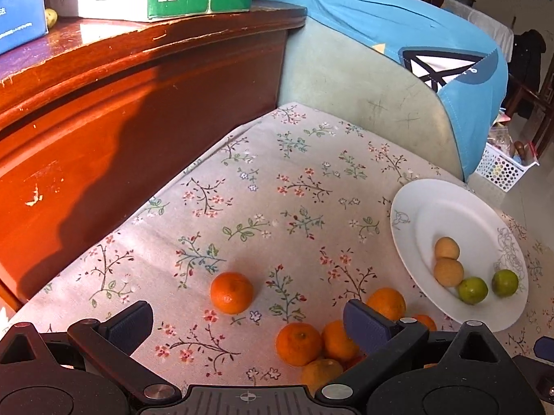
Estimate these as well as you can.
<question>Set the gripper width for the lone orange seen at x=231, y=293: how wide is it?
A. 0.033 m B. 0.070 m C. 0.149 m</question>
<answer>A. 0.033 m</answer>
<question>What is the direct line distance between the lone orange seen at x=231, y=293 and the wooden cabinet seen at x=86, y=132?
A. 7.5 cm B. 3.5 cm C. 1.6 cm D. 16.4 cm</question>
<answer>D. 16.4 cm</answer>
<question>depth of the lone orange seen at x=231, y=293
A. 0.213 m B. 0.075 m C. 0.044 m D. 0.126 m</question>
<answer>A. 0.213 m</answer>
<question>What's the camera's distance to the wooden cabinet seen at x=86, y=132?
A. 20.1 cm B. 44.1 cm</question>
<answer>A. 20.1 cm</answer>
